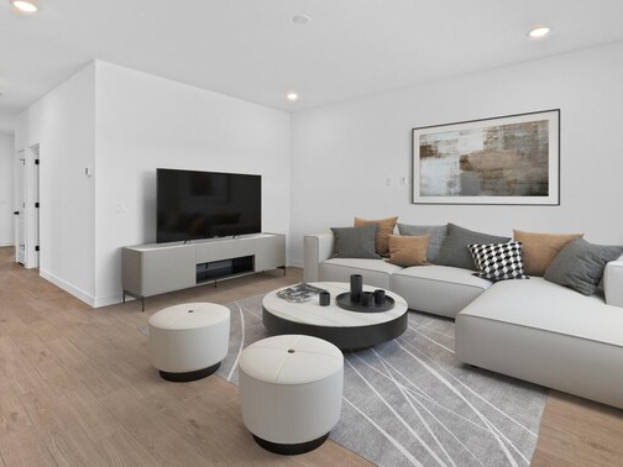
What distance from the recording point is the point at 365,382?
2.33 metres

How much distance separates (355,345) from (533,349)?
1.06 m

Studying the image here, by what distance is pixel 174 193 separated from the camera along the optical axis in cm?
418

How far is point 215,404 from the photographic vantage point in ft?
6.78

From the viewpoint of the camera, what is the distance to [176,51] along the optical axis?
3.56 metres

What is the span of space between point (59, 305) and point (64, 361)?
1.60 meters

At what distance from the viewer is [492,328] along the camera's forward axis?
93.2 inches

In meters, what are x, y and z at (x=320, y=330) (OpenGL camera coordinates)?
(0.06, -0.65, -2.50)

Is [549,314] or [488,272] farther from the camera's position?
[488,272]

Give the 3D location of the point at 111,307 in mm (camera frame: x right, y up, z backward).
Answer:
(-2111, -777, -3879)

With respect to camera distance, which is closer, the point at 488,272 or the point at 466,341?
the point at 466,341

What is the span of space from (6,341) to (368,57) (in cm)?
410

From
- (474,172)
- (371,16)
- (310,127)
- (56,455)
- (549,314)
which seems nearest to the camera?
(56,455)

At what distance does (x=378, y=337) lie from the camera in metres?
2.58

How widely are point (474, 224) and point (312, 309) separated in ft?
8.11

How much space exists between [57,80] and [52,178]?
1.20 m

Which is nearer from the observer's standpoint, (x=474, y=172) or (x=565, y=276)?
(x=565, y=276)

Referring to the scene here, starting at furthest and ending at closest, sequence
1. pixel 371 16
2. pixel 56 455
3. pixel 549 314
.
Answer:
pixel 371 16, pixel 549 314, pixel 56 455

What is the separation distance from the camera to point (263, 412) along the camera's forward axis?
64.4 inches

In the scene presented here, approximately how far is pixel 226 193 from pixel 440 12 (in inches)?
120

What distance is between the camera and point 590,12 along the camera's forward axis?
9.56ft

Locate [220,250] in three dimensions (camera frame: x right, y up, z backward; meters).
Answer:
(-1.11, -0.20, -4.48)

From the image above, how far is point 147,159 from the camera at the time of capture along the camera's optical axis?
4239 mm
